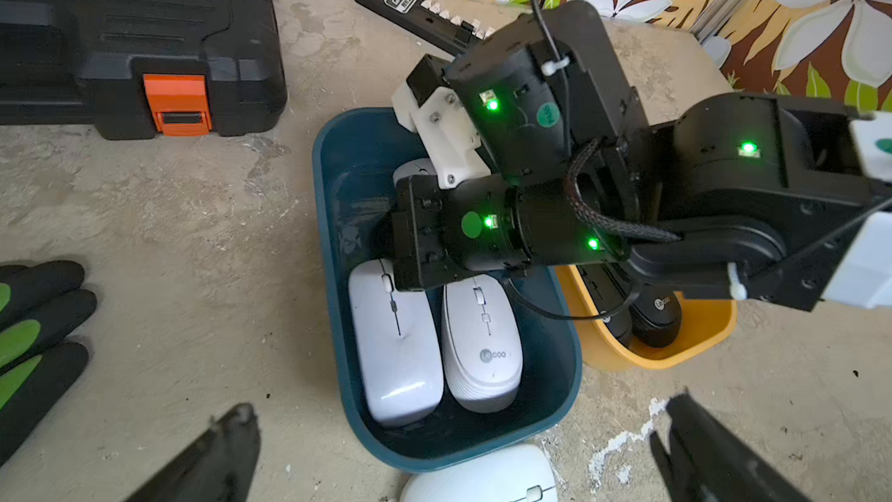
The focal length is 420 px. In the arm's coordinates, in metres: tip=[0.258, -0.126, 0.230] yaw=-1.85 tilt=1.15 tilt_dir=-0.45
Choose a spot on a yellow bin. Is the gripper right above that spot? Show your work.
Yellow bin: pixel (708, 316)
Going straight down, the gripper lands at: (348, 490)
Offset right in the image ≈ 0.300 m
Offset up in the image ≈ 0.127 m
Image right, in the arm's axes = (cos(yaw), sin(yaw)) = (cos(-1.85), sin(-1.85)) = (-0.276, -0.961)
Image up, in the arm's axes = (-sin(yaw), cos(yaw)) = (0.961, -0.276)
Move = offset right · image right + offset up · image up = 0.300 · (-0.276, -0.961) + 0.127 · (0.961, -0.276) = (0.039, -0.323) m
Target = tip + move = (0.258, -0.126) + (0.039, -0.323) = (0.297, -0.449) m
Length of the move = √(0.039² + (-0.323)²) = 0.325 m
Lined up (within 0.02 m)? 0.325 ≥ 0.02, so no
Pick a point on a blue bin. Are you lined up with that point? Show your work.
Blue bin: pixel (364, 142)
Going straight down, the gripper lands at: (348, 490)
Offset right in the image ≈ -0.031 m, after correcting for the viewing angle (in raw pixels, the point is right of the landing spot)
Offset up in the image ≈ 0.223 m
Image right, in the arm's axes = (cos(yaw), sin(yaw)) = (cos(-1.85), sin(-1.85)) = (-0.276, -0.961)
Image up, in the arm's axes = (-sin(yaw), cos(yaw)) = (0.961, -0.276)
Move = offset right · image right + offset up · image up = -0.031 · (-0.276, -0.961) + 0.223 · (0.961, -0.276) = (0.223, -0.032) m
Target = tip + move = (0.258, -0.126) + (0.223, -0.032) = (0.481, -0.158) m
Length of the move = √(0.223² + (-0.032)²) = 0.225 m
Lined up (within 0.02 m)? 0.225 ≥ 0.02, so no
